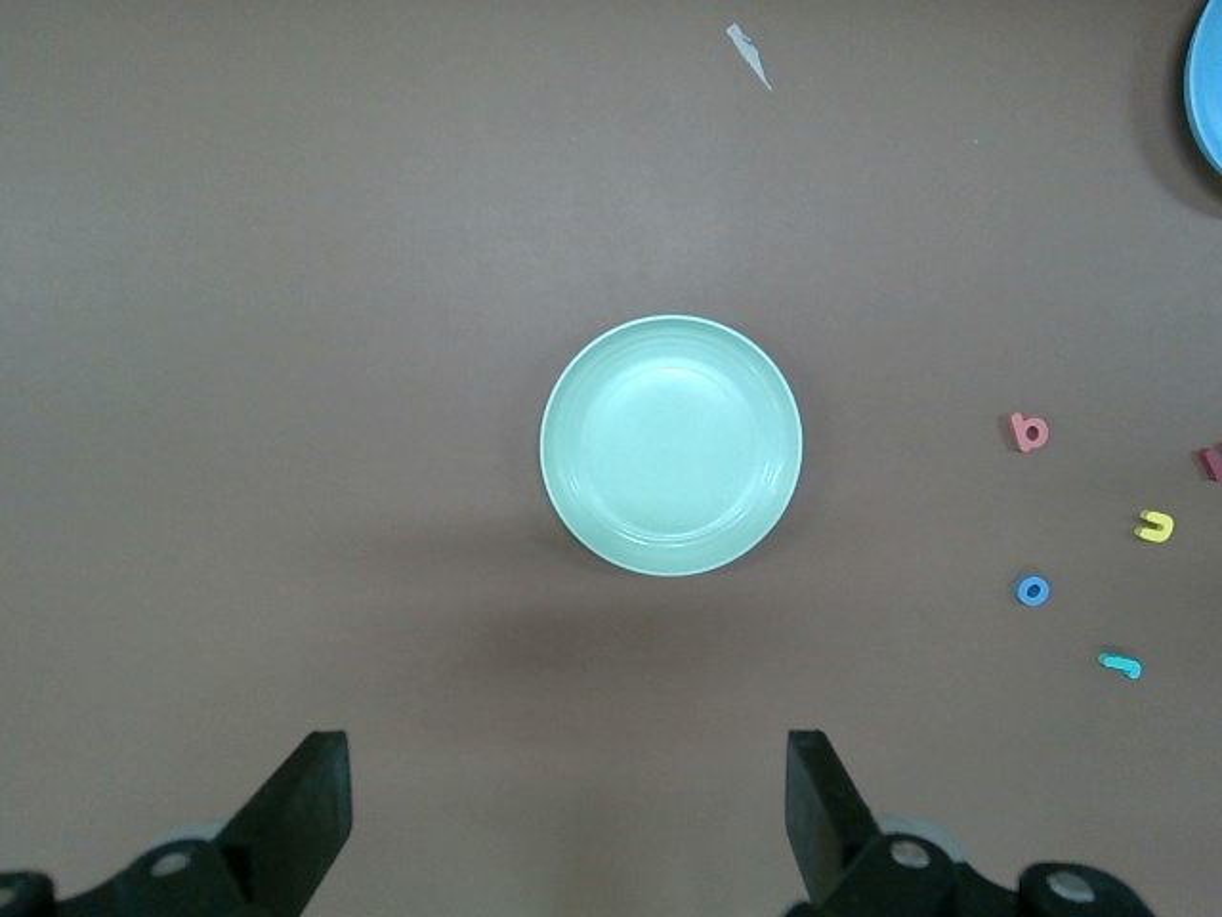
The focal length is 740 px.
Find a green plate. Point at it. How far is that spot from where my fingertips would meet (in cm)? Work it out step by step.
Where the fingertips would meet: at (570, 746), depth ~ 16.4 cm
Green plate: at (673, 425), depth ~ 57.4 cm
Forward = object depth - fingertip depth = 57.4 - 16.4 = 41.0 cm
Right of the fingertips ~ 5.4 cm
Down from the fingertips ~ -9.5 cm
Total distance = sqrt(forward**2 + right**2 + down**2) = sqrt(41.0**2 + 5.4**2 + (-9.5)**2) = 42.4 cm
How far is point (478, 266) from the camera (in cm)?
56.0
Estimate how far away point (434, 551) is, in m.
0.591
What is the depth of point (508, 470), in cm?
58.3
